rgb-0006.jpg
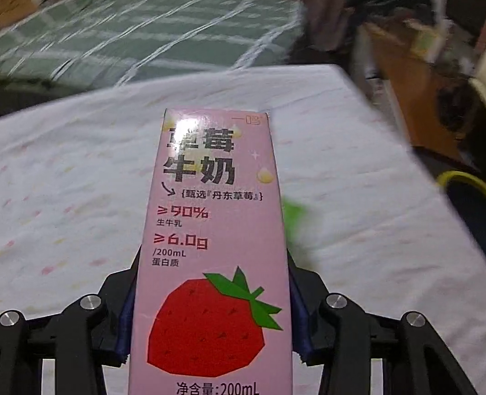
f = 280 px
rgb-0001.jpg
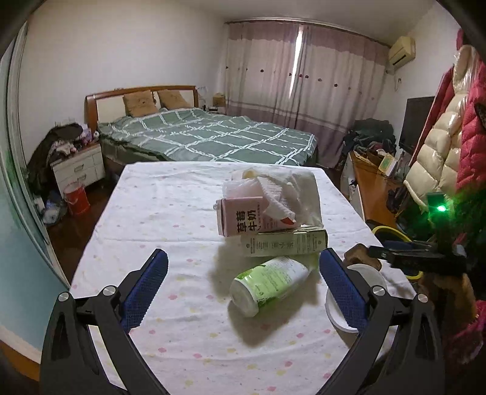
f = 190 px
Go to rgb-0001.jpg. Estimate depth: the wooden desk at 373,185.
About 114.1 cm.

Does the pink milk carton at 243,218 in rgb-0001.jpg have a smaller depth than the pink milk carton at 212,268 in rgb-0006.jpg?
Nope.

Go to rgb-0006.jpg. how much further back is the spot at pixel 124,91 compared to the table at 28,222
About 12.1 cm.

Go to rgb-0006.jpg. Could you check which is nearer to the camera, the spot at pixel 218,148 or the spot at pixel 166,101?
The spot at pixel 218,148.

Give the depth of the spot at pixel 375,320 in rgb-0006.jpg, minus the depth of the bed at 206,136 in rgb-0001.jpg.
-143.9 cm.

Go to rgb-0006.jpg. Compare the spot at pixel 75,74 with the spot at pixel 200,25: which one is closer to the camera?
The spot at pixel 75,74.

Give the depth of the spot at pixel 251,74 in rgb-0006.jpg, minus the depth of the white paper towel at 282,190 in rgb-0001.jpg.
12.7 cm.

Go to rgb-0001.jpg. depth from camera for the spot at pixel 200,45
About 241.1 cm.

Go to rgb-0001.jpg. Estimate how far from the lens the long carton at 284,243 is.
About 23.5 cm.

